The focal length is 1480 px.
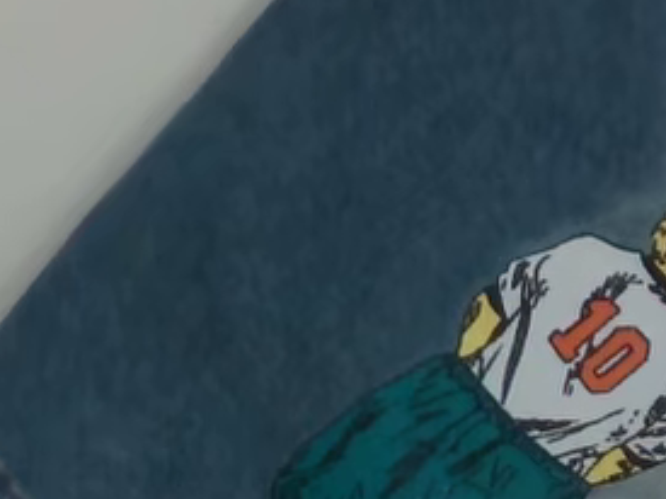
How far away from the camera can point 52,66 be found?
384 mm

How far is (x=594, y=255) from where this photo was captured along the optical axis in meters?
0.383

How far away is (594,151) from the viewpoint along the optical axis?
389mm

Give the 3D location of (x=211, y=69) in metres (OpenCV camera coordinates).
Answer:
(-0.032, -0.047, 0.393)

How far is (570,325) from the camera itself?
1.235ft

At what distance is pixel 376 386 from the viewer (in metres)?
0.360

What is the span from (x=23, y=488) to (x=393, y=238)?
111 millimetres

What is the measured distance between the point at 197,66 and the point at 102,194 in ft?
0.145

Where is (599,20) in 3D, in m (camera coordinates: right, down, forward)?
(0.068, -0.058, 0.395)

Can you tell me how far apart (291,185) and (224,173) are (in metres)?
0.017

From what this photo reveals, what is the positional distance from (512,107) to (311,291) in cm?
7.3

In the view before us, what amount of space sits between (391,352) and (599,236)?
2.50 inches

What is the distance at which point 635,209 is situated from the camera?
0.387 meters

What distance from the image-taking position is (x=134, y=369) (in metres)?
0.350

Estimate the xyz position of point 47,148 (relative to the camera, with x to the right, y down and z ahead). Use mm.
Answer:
(-72, -26, 376)

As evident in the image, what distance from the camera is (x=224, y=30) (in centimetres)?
39.7

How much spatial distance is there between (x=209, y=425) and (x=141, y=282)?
39 mm

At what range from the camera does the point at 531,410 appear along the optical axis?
0.366m
